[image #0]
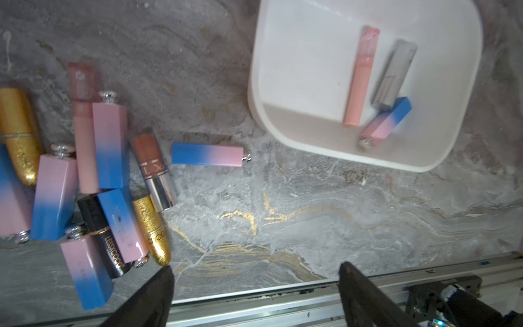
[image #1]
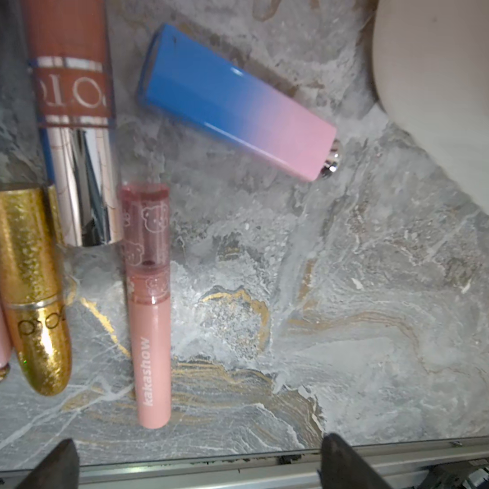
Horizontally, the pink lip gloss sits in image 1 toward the left.
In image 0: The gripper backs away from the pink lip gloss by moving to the left.
